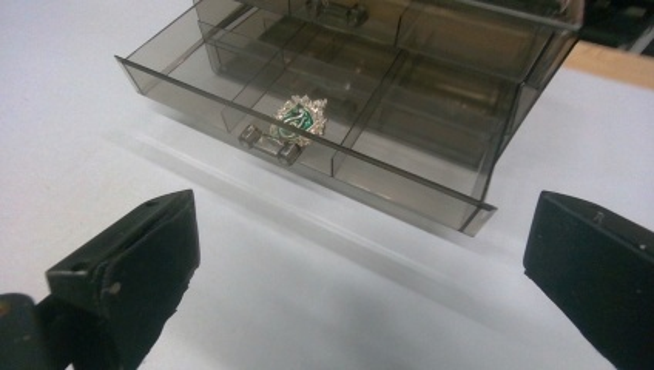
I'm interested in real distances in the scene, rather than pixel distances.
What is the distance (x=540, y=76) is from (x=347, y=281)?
14.5 cm

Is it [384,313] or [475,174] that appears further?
[475,174]

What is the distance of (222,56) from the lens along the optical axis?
0.270 m

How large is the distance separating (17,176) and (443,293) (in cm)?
28.1

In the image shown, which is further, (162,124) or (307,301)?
(162,124)

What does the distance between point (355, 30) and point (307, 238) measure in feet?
0.406

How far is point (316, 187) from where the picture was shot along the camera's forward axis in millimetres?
223

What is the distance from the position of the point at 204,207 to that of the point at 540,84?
20.2cm

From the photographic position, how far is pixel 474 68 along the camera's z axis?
0.180 metres

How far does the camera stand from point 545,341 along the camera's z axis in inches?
6.66

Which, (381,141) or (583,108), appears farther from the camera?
(583,108)

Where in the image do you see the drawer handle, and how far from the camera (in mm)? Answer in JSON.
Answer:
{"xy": [270, 144], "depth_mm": 181}

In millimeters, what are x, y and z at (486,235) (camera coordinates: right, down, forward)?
(98, 31, 204)

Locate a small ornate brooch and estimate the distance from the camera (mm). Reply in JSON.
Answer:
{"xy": [300, 116], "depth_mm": 196}

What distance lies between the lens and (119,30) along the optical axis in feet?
1.092

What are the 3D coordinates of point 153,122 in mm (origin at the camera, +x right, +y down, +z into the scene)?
(-133, -48, 256)

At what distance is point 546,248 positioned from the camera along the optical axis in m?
0.082

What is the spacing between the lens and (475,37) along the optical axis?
17.0 centimetres

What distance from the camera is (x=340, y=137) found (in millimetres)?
250
